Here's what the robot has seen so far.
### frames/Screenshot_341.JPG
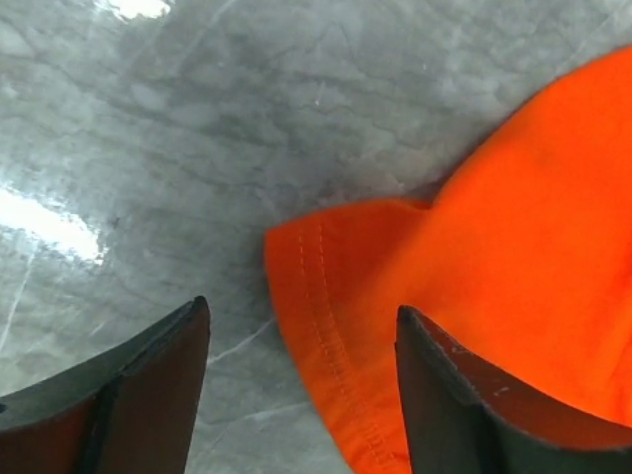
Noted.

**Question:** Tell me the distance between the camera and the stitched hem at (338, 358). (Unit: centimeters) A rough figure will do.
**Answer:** Roughly 19 centimetres

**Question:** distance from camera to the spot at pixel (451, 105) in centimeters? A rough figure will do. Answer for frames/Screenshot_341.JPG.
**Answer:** Roughly 18 centimetres

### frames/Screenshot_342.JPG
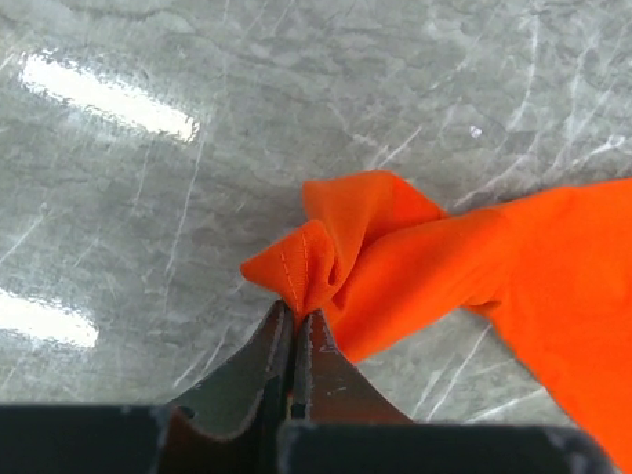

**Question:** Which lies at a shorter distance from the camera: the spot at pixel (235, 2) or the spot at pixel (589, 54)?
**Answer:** The spot at pixel (235, 2)

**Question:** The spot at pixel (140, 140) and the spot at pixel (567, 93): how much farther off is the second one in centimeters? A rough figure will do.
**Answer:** Roughly 7 centimetres

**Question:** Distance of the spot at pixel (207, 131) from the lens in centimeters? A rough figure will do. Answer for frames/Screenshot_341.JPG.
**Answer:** Roughly 16 centimetres

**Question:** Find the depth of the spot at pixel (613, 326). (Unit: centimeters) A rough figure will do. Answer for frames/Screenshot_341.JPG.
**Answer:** Roughly 21 centimetres

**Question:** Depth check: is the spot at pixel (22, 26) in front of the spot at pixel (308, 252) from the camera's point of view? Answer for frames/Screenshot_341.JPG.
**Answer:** Yes

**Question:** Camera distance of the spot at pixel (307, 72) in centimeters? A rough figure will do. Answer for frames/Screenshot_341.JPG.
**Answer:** Roughly 16 centimetres

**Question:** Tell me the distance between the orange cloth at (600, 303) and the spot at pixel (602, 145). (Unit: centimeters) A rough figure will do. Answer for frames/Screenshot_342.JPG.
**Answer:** Roughly 10 centimetres

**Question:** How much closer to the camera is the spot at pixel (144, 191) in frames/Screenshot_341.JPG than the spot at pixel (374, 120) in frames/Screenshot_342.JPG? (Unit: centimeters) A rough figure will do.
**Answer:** 12 centimetres

